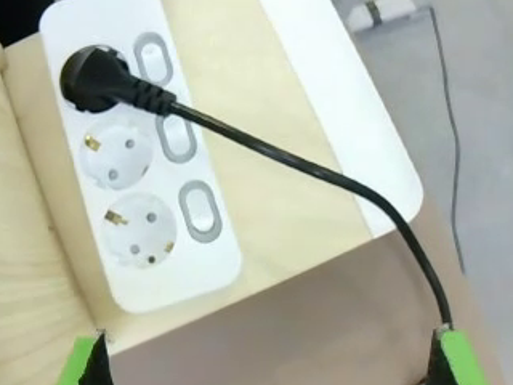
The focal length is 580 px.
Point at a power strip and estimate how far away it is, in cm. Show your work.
Position in the image: (145, 145)
Endpoints: (73, 165), (196, 127)
Span in pixels = √((196 - 73)² + (165 - 127)²) = 129 px
Physical span ≈ 6.7 cm
Distance = focal length × physical span / span in pixels = 580 × 6.7 / 129 = 30.1 cm
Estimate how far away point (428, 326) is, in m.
0.376
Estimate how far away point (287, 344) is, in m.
0.370
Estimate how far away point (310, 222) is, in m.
0.329
